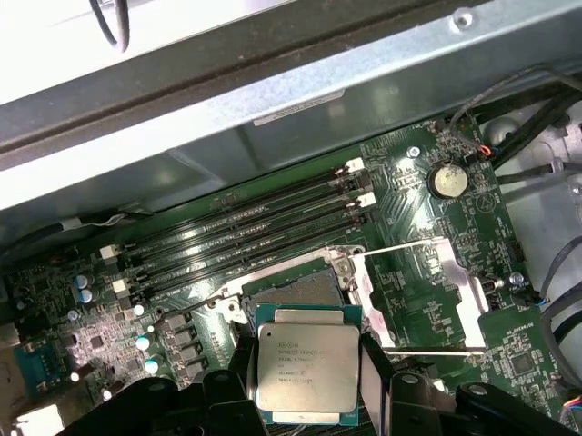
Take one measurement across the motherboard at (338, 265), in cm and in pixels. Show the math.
Actual size ≈ 30.7 cm
Edge pixels: (29, 259), (526, 270)
Size in pixels = √((526 − 29)² + (270 − 259)²) = 497 px
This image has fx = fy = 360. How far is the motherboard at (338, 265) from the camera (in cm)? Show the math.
Depth = focal length × actual size ÷ size in pixels = 360 × 30.7 ÷ 497 = 22.2 cm
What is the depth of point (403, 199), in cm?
22.2
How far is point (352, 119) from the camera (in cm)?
16.2
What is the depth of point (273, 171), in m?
0.220
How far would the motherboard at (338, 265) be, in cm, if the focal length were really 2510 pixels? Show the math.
Depth = focal length × actual size ÷ size in pixels = 2510 × 30.7 ÷ 497 = 155.0 cm
